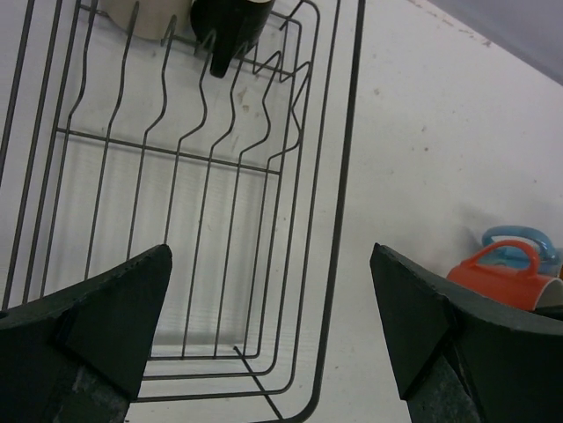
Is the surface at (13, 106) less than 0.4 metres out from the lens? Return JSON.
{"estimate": true}

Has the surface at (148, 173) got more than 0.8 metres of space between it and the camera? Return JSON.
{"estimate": false}

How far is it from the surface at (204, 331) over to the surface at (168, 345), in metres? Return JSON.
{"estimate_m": 0.037}

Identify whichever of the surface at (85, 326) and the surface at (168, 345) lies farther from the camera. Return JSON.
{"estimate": "surface at (168, 345)"}

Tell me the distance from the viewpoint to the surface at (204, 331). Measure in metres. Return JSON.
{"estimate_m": 0.352}

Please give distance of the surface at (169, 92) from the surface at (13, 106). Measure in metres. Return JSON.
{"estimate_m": 0.130}

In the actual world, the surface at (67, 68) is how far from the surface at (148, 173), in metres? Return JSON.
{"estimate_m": 0.114}

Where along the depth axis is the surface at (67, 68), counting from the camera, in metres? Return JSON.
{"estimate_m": 0.305}

